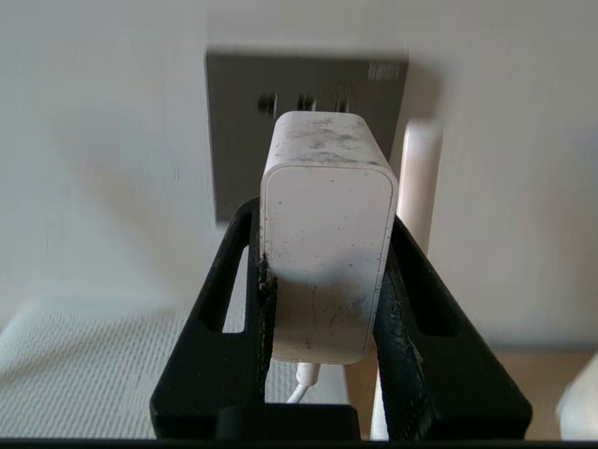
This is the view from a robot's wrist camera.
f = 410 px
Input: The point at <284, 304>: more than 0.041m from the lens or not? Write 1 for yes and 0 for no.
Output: 1
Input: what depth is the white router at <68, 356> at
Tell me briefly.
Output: Depth: 0.220m.
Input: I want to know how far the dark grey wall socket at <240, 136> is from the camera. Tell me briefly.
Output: Close to 0.197m.
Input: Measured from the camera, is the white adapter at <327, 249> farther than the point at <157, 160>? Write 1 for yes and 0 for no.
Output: 0
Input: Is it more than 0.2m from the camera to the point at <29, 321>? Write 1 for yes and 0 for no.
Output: 1
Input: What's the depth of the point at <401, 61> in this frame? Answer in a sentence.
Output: It's 0.188m away.
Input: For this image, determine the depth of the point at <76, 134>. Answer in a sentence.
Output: Its depth is about 0.197m.
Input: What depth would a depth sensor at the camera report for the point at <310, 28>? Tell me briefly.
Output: 0.182m, roughly.
